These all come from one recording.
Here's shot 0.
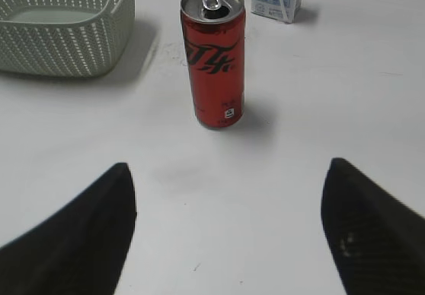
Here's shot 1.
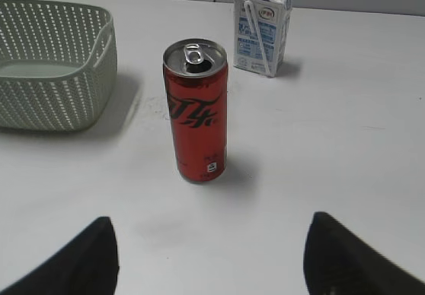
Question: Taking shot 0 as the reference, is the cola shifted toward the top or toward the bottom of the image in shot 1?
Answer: Toward the bottom

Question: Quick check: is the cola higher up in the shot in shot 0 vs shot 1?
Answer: Yes

